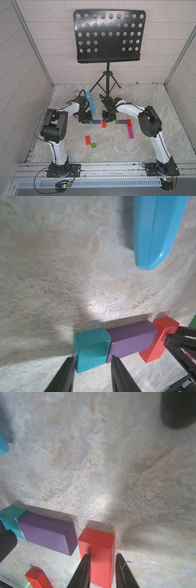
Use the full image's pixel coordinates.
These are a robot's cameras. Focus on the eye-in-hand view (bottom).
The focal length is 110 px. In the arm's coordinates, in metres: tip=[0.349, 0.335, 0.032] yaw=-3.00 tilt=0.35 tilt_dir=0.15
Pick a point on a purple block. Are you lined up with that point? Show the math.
Purple block: pixel (46, 533)
Going straight down, the gripper lands at: (103, 557)
Gap right in the image ≈ -0.055 m
Gap up in the image ≈ 0.011 m
Image right, in the arm's axes = (cos(yaw), sin(yaw)) = (cos(-3.00), sin(-3.00)) = (-0.990, -0.141)
Image up, in the arm's axes = (-sin(yaw), cos(yaw)) = (0.141, -0.990)
Move = gap right · image right + gap up · image up = -0.055 · (-0.990, -0.141) + 0.011 · (0.141, -0.990) = (0.056, -0.003) m
Target = tip + move = (0.349, 0.335) + (0.056, -0.003) = (0.405, 0.332) m
Distance to move = √(0.056² + (-0.003)²) = 0.056 m
Lined up (within 0.02 m)? 0.056 ≥ 0.02, so no
